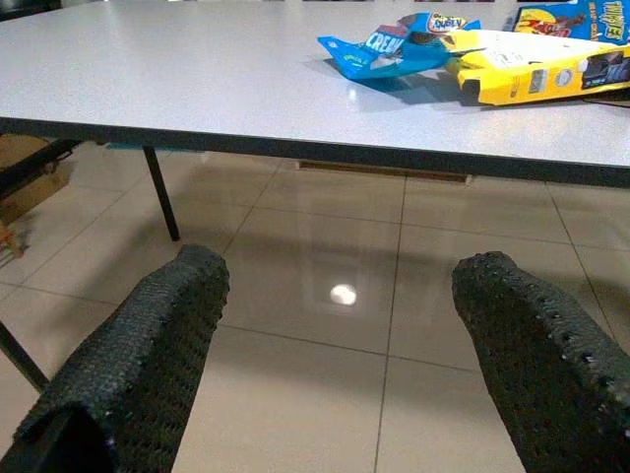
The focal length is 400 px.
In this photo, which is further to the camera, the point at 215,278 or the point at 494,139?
the point at 494,139

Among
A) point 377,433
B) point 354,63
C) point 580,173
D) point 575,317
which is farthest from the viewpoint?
point 377,433

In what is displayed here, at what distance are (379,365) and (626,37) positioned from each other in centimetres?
74.4

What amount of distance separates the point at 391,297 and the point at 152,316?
41.51 inches

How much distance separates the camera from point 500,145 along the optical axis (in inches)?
11.85

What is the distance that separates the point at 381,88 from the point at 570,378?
0.376m

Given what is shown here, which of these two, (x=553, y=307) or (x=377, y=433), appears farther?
(x=377, y=433)

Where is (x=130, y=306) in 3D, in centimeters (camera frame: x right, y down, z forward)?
(-3.2, 1.3, 6.9)

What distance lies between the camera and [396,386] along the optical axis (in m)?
0.882

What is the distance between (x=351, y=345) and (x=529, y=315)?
0.933 meters

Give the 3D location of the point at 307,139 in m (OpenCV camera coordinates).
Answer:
(-0.005, -0.075, 0.322)

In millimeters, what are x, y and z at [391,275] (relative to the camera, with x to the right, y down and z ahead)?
(223, 123, 1147)

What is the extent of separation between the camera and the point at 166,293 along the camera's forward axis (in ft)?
0.241

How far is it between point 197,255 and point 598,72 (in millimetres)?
397

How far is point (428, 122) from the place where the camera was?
1.094 ft

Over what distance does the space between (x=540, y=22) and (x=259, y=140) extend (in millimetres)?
389

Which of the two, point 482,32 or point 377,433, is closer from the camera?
point 482,32

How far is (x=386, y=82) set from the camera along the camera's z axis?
41.1 cm

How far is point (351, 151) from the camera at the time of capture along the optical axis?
12.60 inches

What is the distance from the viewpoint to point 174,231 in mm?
1274

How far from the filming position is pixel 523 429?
0.241ft

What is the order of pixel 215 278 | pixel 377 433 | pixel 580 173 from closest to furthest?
pixel 215 278 < pixel 580 173 < pixel 377 433

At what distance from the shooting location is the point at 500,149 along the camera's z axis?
296mm
